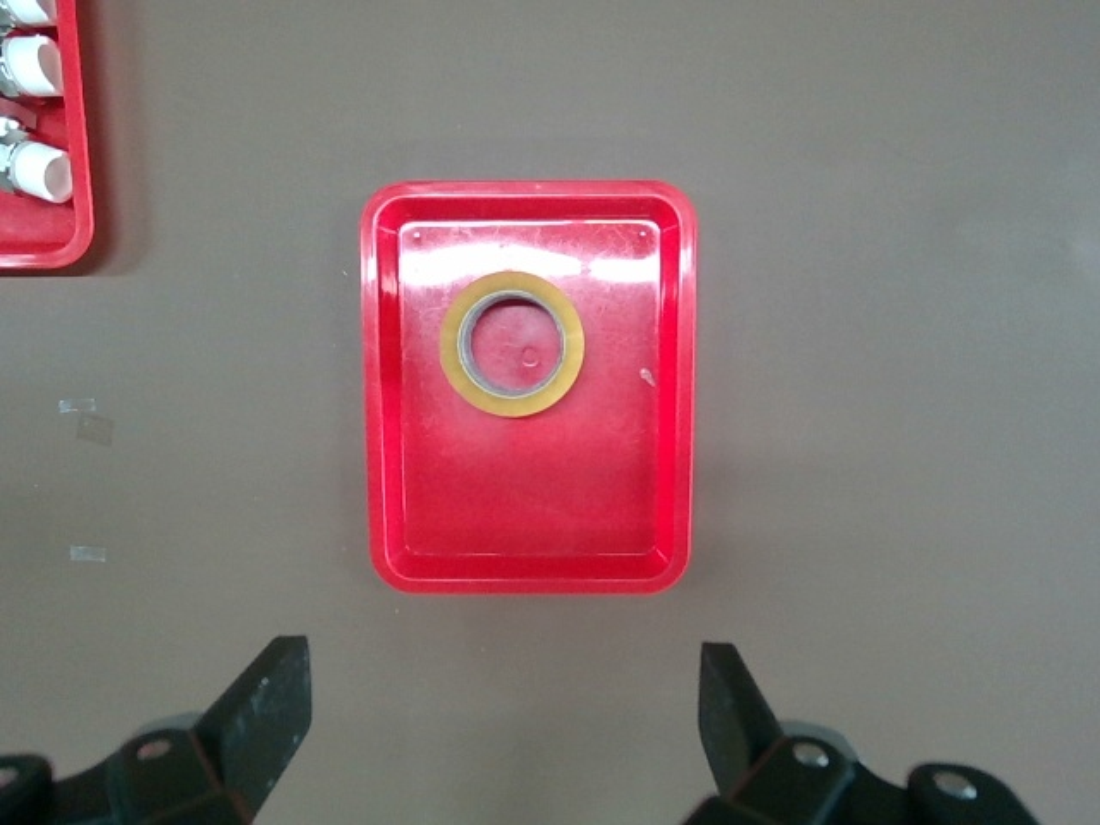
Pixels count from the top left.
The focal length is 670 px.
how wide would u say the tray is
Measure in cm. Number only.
26.4

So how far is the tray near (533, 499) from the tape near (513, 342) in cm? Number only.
13.5

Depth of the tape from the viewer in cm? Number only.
55.9

